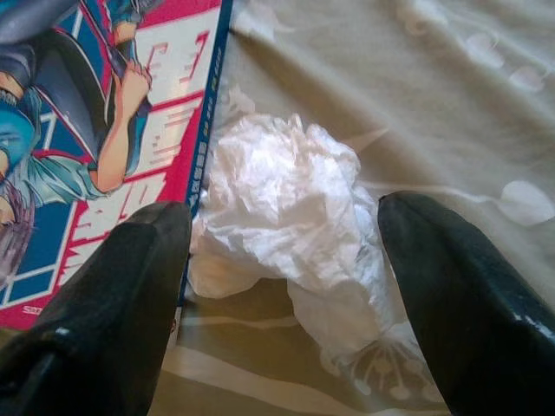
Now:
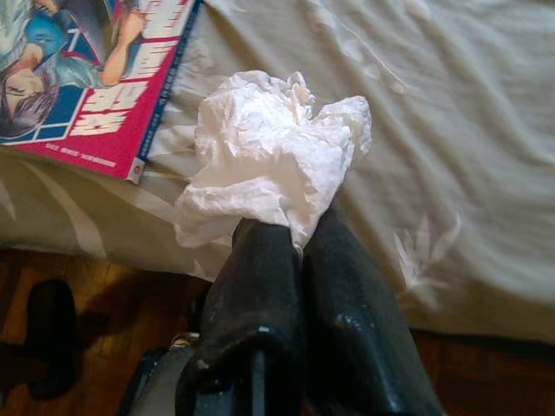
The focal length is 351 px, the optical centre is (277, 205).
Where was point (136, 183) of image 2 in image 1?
[175, 339]
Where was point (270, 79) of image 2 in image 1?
moved
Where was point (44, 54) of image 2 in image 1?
[10, 160]
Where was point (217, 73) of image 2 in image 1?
hidden
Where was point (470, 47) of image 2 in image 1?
out of view
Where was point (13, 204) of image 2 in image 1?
out of view
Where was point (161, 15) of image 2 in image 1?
[172, 64]
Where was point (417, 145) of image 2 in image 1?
out of view
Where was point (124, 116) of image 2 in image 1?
hidden
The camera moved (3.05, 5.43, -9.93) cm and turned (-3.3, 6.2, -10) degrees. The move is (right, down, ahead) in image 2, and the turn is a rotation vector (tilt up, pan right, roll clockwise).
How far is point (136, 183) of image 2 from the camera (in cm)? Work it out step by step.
In image 1: (175, 339)
Lens distortion: small
Without the rotation = (175, 339) rotated by (3.3, -6.2, 10) degrees = (114, 298)
Disparity in y = 298 - 183 = 115 px
Pixels from centre = 298 - 205 = 93 px
Depth = (focal length * move down - pixels from centre * move ahead) / disparity = (351 * 5.43 - 93 * (-9.93)) / 115 = (1905.93 - (-923.49)) / 115 = 2829.42 / 115 = 24.6 cm
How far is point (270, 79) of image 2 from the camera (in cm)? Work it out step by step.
In image 1: it moved, so can't triangulate
Estimated depth: about 12.4 cm
